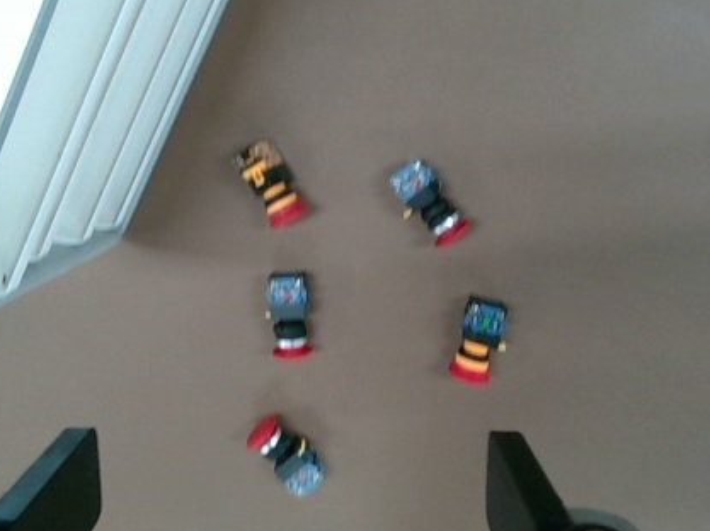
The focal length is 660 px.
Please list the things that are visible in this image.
Five small components with red ends, a pale ridged object and two dark gripper fingers are visible on a plain surface.
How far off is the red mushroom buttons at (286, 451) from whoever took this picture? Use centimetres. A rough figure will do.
65
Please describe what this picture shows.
The picture shows a view from above of several small red-ended components scattered on a plain surface, with a pale ridged object in one corner and dark gripper fingers at the lower edge.
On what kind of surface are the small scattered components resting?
On a plain brownish-grey surface.
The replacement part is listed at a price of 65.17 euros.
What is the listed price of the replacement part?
The listed price of the replacement part is 65.17 euros.
